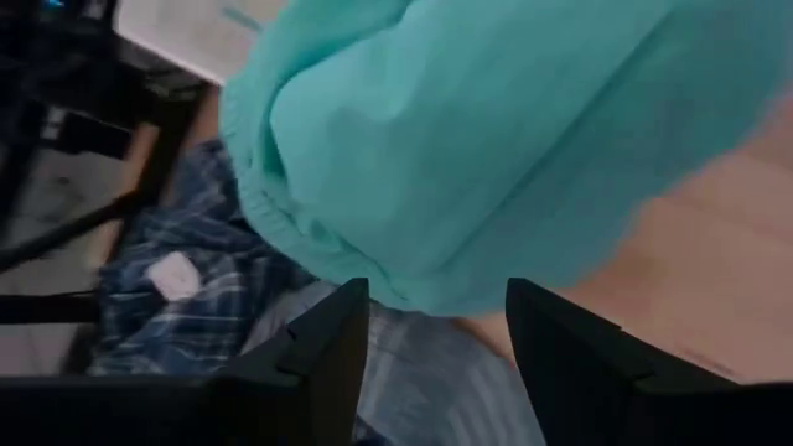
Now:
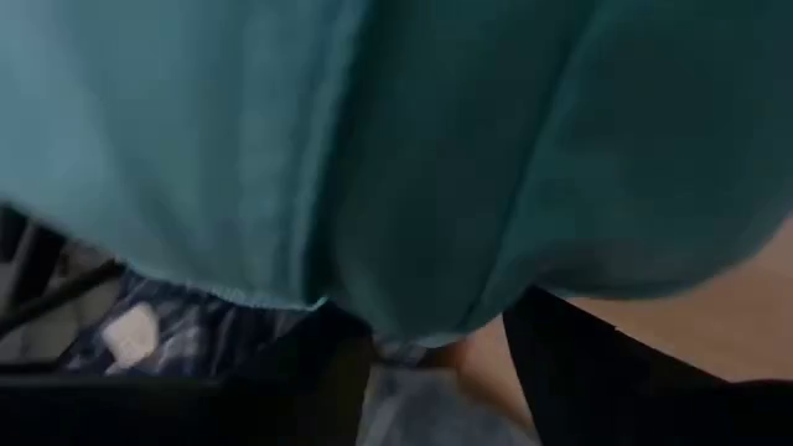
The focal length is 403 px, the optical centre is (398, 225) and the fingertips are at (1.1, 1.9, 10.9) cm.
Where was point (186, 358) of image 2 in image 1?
[233, 292]
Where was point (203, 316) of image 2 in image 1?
[239, 263]
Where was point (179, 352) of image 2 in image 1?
[227, 288]
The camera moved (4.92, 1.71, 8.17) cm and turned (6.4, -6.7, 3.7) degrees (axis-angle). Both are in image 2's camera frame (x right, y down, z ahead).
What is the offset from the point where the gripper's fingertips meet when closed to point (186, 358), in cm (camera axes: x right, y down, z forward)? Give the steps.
Match in image 1: (233, 292)
Lens distortion: small
With the camera's turn undone = (233, 292) rotated by (-6.4, 6.7, -3.7) degrees = (288, 345)
Disparity in x = 288 − 186 = 102 px
Pixels from centre = 288 − 398 = -110 px
Depth = (focal length × move right − pixels from centre × move ahead) / disparity = (403 × 4.92 − (-110) × 8.17) / 102 = (1982.76 − (-898.7)) / 102 = 2881.46 / 102 = 28.2 cm
Right of the camera ≈ -15.0 cm
Down from the camera ≈ 9.4 cm
Offset = (right, down, depth) − fingertips = (-15.0, 9.4, 28.2) − (1.1, 1.9, 10.9) = (-16.1, 7.5, 17.3) cm
Is that point where the fingertips would close? no
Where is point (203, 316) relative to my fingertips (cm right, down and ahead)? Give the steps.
Match in image 1: (239, 263)
Lens distortion: small
With the camera's turn undone = (239, 263) rotated by (-6.4, 6.7, -3.7) degrees = (293, 315)
Disparity in x = 293 − 203 = 90 px
Pixels from centre = 293 − 398 = -105 px
Depth = (focal length × move right − pixels from centre × move ahead) / disparity = (403 × 4.92 − (-105) × 8.17) / 90 = (1982.76 − (-857.85)) / 90 = 2840.61 / 90 = 31.6 cm
Right of the camera = (x − centre x) × depth / focal length = (203 − 398) × 31.6 / 403 = -15.3 cm
Down from the camera = (y − centre y) × depth / focal length = (316 − 225) × 31.6 / 403 = 7.1 cm
Offset = (right, down, depth) − fingertips = (-15.3, 7.1, 31.6) − (1.1, 1.9, 10.9) = (-16.4, 5.2, 20.7) cm
Is that point where the fingertips would close? no
